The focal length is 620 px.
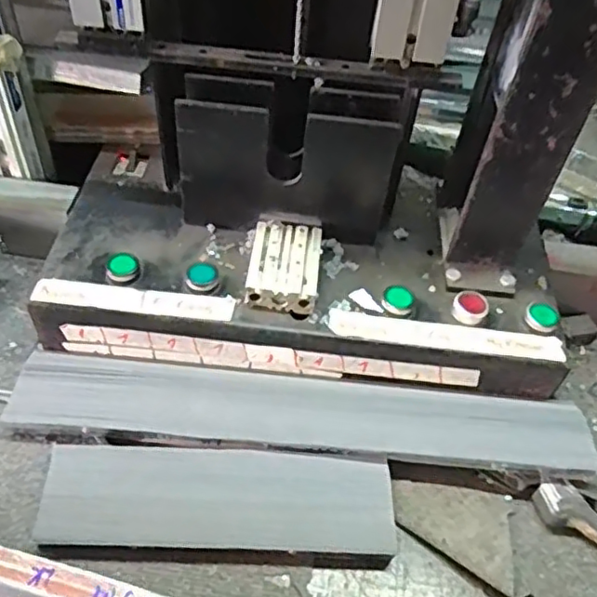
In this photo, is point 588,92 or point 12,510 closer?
point 588,92

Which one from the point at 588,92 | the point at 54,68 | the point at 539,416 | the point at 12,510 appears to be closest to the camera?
the point at 588,92

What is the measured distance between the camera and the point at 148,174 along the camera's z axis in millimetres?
639

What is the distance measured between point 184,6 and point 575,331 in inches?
20.24

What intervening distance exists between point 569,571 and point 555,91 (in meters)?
0.356

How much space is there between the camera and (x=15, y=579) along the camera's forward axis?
0.388 metres

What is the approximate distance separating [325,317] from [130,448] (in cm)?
19.1

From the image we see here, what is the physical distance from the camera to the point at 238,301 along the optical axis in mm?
525

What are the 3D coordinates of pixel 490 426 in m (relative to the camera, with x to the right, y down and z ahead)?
(0.159, 0.106, 0.522)

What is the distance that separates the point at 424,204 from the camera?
634 mm

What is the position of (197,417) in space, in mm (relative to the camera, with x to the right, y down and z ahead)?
(-84, 98, 518)

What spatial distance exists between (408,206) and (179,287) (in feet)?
0.813

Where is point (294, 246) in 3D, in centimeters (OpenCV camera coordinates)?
(-0.4, -4.5, 54.5)

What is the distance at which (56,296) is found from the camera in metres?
0.519

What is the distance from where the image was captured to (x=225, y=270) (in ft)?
1.802

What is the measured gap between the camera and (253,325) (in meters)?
0.515

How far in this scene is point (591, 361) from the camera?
0.620 metres

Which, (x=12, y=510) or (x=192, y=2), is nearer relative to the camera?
(x=12, y=510)

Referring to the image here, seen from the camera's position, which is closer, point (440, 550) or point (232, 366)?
point (440, 550)

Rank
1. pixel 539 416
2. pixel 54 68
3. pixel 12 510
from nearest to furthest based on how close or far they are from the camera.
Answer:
pixel 12 510
pixel 539 416
pixel 54 68

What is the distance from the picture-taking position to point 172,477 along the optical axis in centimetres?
48.9

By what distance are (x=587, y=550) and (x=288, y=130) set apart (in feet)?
1.390

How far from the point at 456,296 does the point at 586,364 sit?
17.8 centimetres
